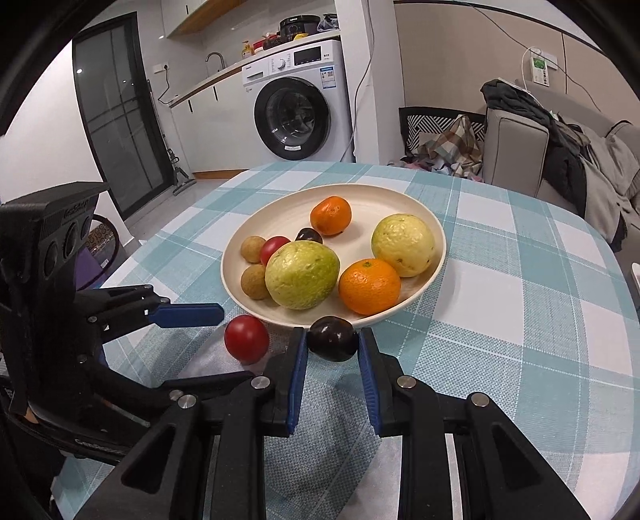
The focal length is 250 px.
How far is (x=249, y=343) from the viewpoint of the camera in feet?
0.463

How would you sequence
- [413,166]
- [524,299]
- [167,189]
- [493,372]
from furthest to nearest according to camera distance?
[167,189], [413,166], [524,299], [493,372]

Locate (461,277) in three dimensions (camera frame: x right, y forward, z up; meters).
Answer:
(0.110, 0.187, 0.000)

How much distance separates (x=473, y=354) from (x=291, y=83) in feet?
4.170

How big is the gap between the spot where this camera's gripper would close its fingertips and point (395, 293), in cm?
5.4

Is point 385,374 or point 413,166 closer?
point 385,374

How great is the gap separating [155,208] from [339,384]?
243.5 centimetres

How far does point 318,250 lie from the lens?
6.30 inches

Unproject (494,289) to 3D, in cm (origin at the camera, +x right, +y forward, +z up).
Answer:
(13.6, 17.2, -1.1)

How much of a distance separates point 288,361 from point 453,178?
0.362 metres

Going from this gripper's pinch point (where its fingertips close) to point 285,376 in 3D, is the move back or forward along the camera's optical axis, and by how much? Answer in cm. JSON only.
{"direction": "back", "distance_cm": 4.4}

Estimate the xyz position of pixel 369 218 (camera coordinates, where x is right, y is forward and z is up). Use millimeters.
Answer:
(41, 256, 63)

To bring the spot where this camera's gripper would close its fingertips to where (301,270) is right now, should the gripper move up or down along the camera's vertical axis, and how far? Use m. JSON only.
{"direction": "up", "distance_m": 0.041}

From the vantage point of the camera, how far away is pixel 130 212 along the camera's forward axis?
162.7cm

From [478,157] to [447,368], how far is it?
1.451 metres

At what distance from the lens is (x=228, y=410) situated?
0.064 m

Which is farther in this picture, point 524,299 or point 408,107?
point 408,107

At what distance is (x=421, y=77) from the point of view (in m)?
1.032

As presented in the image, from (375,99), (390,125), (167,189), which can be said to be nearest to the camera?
(375,99)

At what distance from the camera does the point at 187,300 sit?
214 millimetres

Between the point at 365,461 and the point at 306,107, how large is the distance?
1510 mm

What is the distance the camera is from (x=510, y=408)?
4.14 inches

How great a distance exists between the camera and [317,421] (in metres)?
0.126

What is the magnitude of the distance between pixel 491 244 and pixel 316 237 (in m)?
0.175

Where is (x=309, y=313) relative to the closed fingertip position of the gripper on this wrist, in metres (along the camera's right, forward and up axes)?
(-0.017, 0.049, 0.010)

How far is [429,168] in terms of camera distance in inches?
48.69

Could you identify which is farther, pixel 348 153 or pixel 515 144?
pixel 348 153
